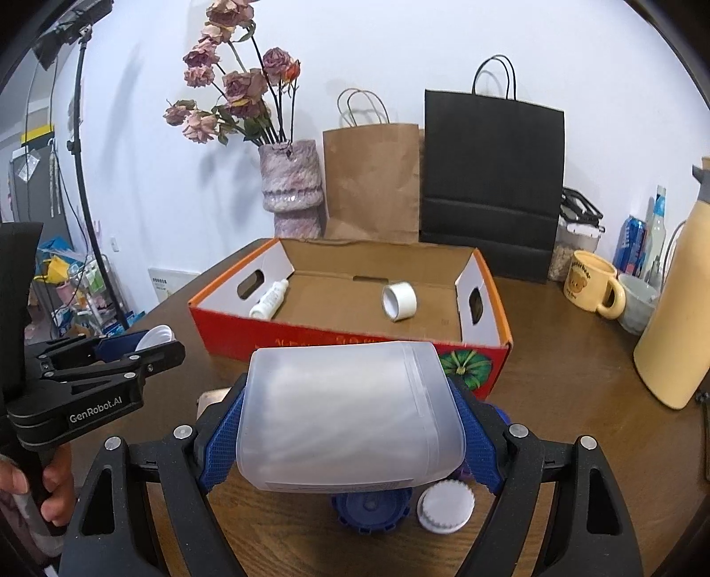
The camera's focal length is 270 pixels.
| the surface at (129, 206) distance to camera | 87.5 centimeters |
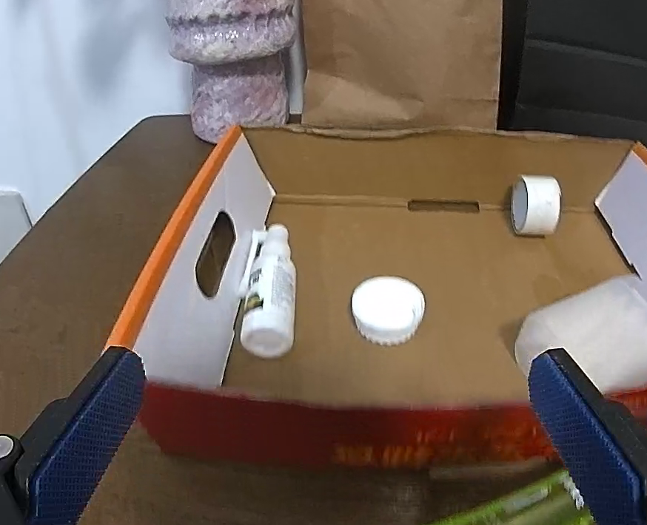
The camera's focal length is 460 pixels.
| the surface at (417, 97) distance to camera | 42.2 centimeters |
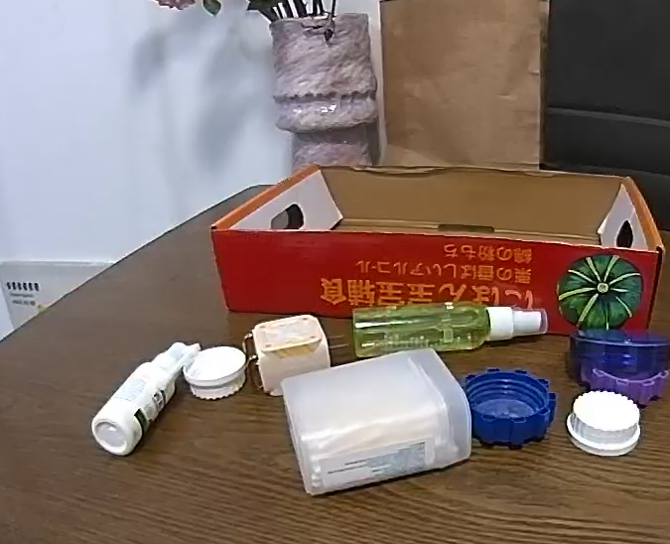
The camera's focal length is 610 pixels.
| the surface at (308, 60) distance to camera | 70.9 centimeters |
